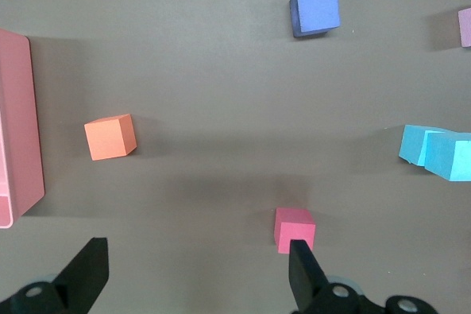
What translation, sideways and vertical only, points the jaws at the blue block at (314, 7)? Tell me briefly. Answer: Approximately 15.2 cm right and 21.7 cm up.
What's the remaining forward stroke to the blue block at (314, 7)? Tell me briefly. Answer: I'd say 31.1 cm.
